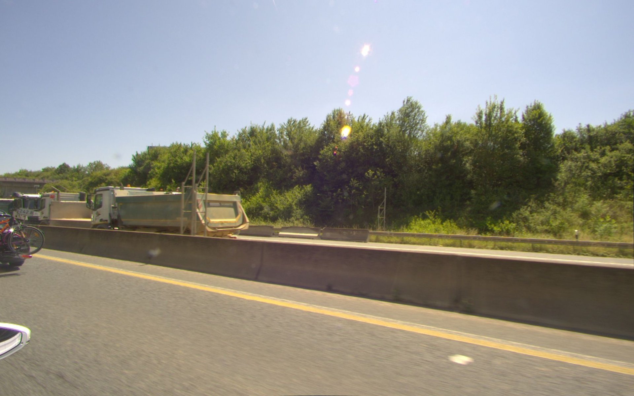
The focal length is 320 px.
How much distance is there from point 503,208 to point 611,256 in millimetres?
9587

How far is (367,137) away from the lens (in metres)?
34.9

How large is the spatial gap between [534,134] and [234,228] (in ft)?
95.6

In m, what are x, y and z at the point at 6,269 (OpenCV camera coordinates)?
(-7.42, 1.50, 7.73)

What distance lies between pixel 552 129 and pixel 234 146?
40.8 metres

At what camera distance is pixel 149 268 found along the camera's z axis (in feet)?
26.3

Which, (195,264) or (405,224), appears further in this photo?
(405,224)

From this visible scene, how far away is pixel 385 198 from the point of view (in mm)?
26386

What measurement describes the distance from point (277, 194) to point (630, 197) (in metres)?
30.8

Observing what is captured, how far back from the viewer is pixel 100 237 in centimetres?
1084

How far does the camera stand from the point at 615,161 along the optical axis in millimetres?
25467

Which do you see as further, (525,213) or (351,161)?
(351,161)

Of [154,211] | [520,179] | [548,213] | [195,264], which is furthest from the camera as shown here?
[520,179]

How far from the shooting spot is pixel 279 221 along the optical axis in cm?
3382

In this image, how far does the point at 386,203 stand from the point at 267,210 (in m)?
12.8

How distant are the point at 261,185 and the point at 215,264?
111ft

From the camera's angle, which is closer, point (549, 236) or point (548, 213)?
point (549, 236)

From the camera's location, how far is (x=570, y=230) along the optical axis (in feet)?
72.4

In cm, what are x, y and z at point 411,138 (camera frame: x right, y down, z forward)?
(883, -596, 3038)

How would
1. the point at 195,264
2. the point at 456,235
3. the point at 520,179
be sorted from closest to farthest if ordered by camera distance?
the point at 195,264 → the point at 456,235 → the point at 520,179

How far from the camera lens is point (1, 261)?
22.5 ft

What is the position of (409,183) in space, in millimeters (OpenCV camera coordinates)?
(8721, -1816, 30711)

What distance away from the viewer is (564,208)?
24.4m
